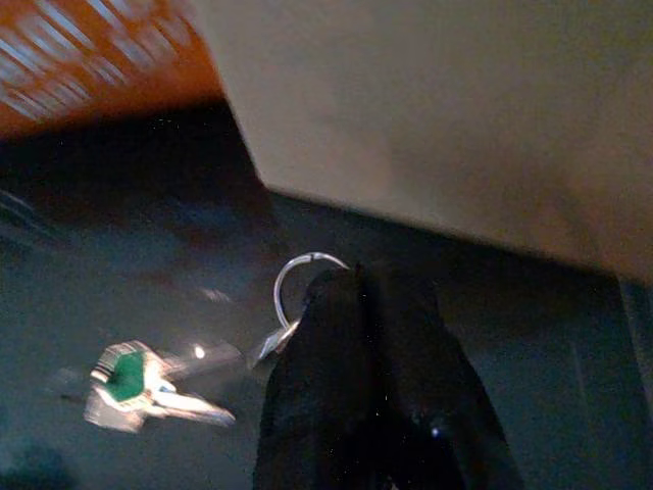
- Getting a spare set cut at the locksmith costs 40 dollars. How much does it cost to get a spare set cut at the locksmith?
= 40 dollars
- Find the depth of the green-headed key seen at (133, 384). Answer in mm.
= 162
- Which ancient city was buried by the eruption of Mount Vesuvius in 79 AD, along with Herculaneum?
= Pompeii was buried by that eruption.
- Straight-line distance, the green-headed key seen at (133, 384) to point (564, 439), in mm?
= 161
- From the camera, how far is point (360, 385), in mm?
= 58
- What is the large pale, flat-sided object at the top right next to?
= It is next to an orange object with pale streaks at the top left.
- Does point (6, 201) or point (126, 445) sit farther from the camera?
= point (6, 201)
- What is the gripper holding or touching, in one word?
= Ring
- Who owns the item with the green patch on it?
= I can't tell from the photo who owns it.
